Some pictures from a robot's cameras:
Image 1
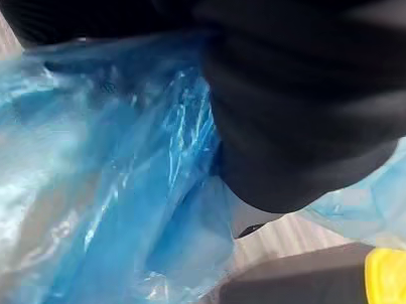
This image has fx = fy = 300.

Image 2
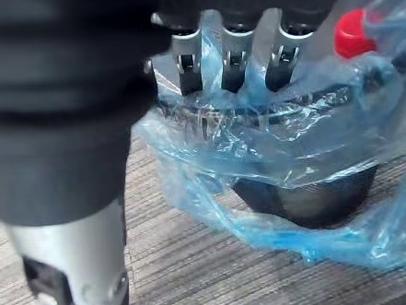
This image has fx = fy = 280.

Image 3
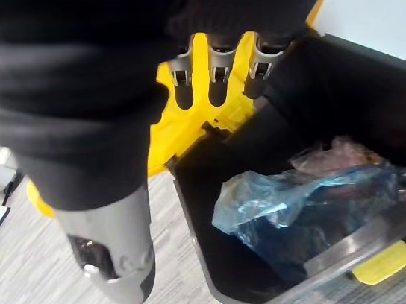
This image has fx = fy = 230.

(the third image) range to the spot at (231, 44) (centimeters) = 16
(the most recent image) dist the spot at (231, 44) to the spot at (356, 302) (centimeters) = 58
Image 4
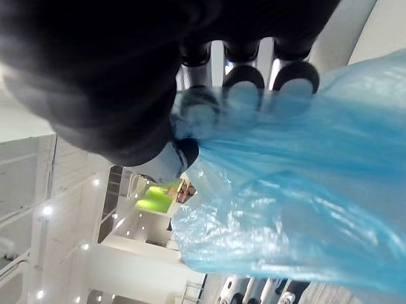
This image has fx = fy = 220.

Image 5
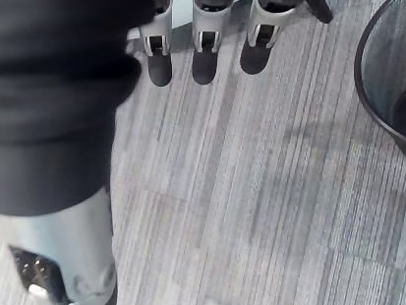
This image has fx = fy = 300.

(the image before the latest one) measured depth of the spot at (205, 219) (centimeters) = 15
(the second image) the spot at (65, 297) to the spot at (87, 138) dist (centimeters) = 6
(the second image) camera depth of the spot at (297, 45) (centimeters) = 14
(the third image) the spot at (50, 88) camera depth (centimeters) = 5
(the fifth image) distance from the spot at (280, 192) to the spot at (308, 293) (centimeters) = 19
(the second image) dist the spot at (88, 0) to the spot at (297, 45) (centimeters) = 12
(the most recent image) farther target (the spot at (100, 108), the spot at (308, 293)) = spot at (308, 293)
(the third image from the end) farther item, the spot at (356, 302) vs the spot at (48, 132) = spot at (356, 302)
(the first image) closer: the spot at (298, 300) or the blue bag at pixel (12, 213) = blue bag at pixel (12, 213)
